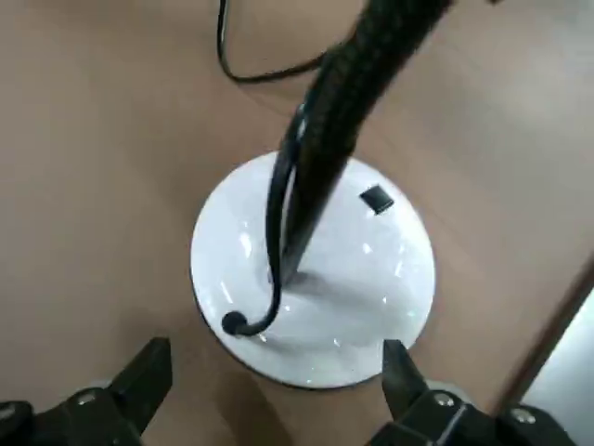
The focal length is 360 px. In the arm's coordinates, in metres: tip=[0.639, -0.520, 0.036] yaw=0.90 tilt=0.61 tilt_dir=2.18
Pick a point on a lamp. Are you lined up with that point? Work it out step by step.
Lamp: at (279, 373)
Spot straight below the gripper: (272, 352)
Offset right in the image ≈ 0.004 m
Offset up in the image ≈ -0.010 m
Image right, in the arm's axes = (cos(yaw), sin(yaw)) = (cos(0.90), sin(0.90)) = (0.622, 0.783)
Image up, in the arm's axes = (-sin(yaw), cos(yaw)) = (-0.783, 0.622)
Move = offset right × image right + offset up × image up = 0.004 × (0.622, 0.783) + (-0.010) × (-0.783, 0.622) = (0.010, -0.003) m
New position = tip + move = (0.639, -0.520) + (0.010, -0.003) = (0.649, -0.523) m
Length of the move = √(0.010² + (-0.003)²) = 0.010 m
Lined up (within 0.02 m)? 0.010 < 0.02, so yes
